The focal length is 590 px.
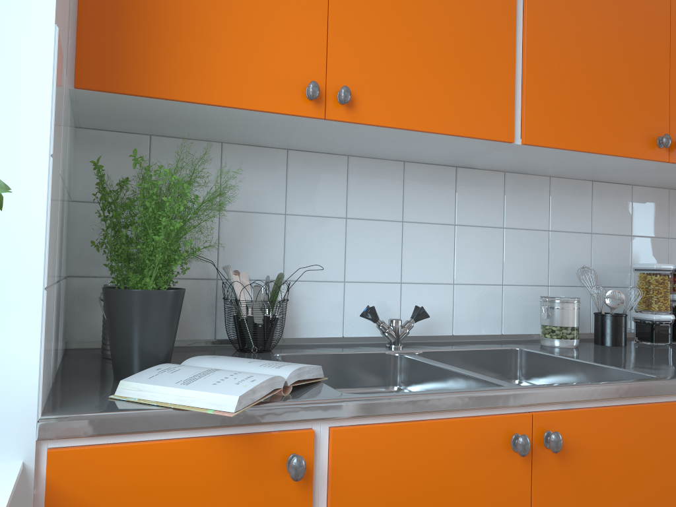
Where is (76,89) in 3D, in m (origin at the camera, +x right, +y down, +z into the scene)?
(-0.47, -0.31, 1.14)

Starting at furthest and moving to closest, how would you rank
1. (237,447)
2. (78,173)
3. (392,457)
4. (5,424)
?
(78,173) > (392,457) > (237,447) > (5,424)

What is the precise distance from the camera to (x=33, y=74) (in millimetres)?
816

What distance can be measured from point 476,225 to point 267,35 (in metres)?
0.95

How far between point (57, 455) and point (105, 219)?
0.45 meters

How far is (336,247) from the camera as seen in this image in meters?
1.70

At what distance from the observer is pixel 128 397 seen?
0.92 metres

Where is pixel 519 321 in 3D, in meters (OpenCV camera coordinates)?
(0.65, 0.24, 1.93)

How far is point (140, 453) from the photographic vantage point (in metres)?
0.85

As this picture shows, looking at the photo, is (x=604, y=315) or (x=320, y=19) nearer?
(x=320, y=19)

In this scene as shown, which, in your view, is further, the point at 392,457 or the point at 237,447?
the point at 392,457

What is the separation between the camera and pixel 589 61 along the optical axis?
159cm

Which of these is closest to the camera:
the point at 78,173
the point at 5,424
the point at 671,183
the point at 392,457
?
the point at 5,424

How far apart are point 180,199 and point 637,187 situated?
1756 mm

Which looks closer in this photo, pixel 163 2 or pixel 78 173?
pixel 163 2

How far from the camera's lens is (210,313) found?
1.57 m

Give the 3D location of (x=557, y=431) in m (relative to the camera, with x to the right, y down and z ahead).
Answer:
(0.46, 0.36, 1.13)

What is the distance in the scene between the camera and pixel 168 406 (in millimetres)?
882

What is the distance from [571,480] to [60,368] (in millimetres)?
1033

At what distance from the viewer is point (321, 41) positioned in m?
1.31

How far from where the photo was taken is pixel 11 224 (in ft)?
2.63

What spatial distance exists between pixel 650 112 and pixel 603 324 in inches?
25.4

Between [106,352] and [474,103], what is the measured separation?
1.05 m
